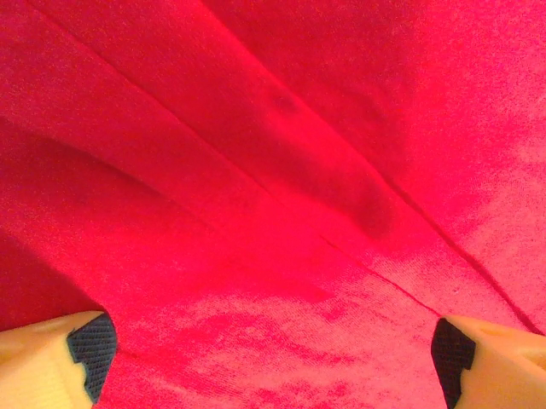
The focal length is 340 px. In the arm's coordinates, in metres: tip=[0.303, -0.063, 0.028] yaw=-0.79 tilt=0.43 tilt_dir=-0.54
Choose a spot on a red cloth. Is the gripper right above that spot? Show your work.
Red cloth: pixel (277, 182)
Going straight down, the gripper lands at: (256, 307)
Gap right in the picture ~ 0.007 m
Gap up in the picture ~ 0.040 m
Picture right, in the arm's axes = (cos(yaw), sin(yaw)) = (cos(-0.79), sin(-0.79)) = (0.704, -0.710)
Picture up, in the arm's axes = (-sin(yaw), cos(yaw)) = (0.710, 0.704)
Move = gap right * picture right + gap up * picture up = 0.007 * (0.704, -0.710) + 0.040 * (0.710, 0.704) = (0.033, 0.023) m
New position = tip + move = (0.303, -0.063) + (0.033, 0.023) = (0.336, -0.040) m
Length of the move = sqrt(0.033**2 + 0.023**2) = 0.040 m
Lined up (within 0.02 m)? 0.040 >= 0.02, so no
